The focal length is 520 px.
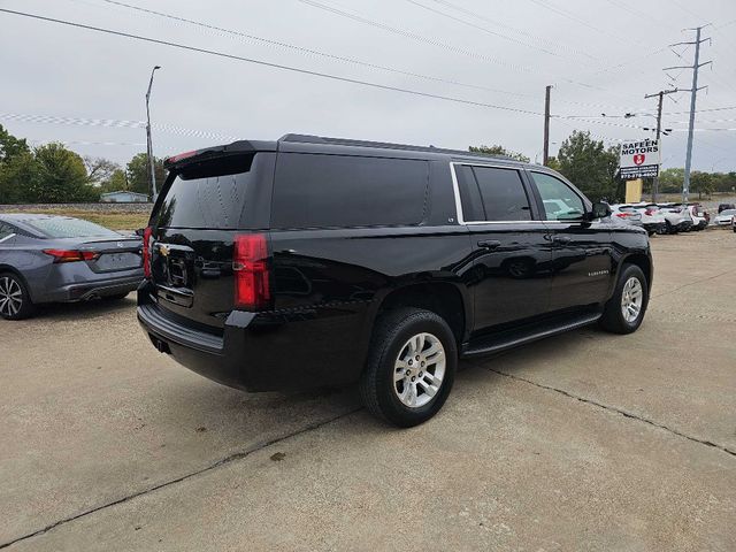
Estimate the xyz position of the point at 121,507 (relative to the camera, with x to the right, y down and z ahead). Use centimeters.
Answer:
(-124, 117, 262)

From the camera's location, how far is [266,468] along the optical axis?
9.73ft

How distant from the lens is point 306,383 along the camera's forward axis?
301 cm

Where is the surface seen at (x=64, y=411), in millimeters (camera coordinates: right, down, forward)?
(-2210, 985, 3791)

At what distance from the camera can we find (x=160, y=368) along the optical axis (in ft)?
15.4

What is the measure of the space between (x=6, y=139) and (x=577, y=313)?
92194 millimetres

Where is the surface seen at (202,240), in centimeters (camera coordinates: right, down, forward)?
(-96, -20, 303)

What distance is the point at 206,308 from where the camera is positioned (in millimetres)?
3031

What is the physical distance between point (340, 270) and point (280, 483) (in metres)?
1.21

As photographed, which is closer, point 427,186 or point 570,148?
point 427,186

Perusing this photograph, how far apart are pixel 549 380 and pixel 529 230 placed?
4.04 ft

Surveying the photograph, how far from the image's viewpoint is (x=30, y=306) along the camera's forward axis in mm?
6465

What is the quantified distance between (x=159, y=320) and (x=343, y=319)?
53.8 inches

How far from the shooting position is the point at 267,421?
358 centimetres

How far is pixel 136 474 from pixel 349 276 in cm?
163

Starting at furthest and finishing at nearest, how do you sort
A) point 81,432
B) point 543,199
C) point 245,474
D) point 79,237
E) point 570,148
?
point 570,148
point 79,237
point 543,199
point 81,432
point 245,474

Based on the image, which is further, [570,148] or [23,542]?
[570,148]

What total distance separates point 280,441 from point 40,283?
4.63 meters

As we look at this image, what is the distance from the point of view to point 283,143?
9.77 feet

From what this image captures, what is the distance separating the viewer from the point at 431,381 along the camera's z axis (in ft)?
11.6

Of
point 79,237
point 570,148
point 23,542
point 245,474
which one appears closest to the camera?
point 23,542

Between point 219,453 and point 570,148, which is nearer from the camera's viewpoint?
point 219,453

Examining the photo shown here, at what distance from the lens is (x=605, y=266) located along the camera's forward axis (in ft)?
16.6
